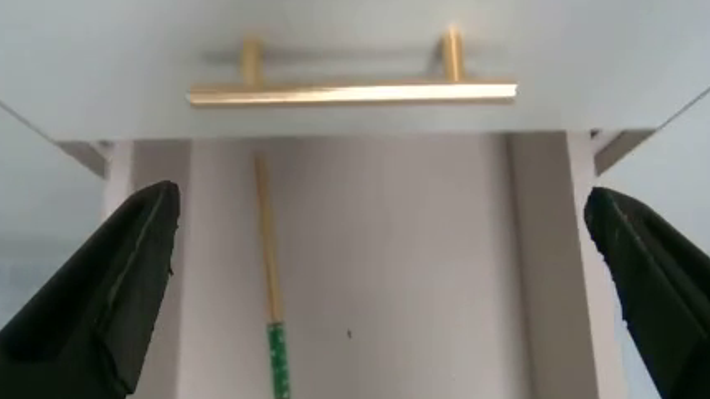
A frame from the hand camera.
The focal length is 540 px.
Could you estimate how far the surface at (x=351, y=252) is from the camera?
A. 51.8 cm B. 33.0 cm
A
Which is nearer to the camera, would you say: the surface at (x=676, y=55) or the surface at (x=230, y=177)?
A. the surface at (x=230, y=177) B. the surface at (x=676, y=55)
B
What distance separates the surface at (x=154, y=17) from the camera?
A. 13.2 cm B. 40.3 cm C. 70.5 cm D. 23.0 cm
D
